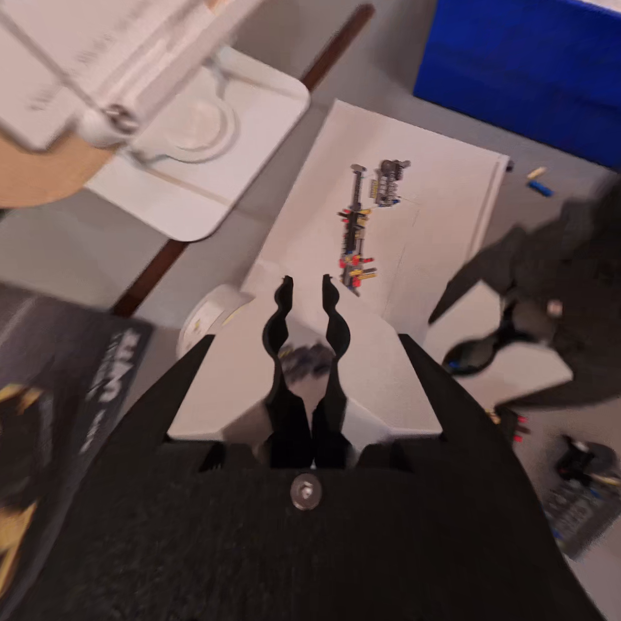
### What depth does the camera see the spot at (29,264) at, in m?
0.249 m

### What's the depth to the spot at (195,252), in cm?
25.3 cm

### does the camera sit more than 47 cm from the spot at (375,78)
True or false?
false

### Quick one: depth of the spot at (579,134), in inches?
10.0 in

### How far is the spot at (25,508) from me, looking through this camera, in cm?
16.1 cm

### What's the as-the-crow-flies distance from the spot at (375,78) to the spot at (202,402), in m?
0.381 m

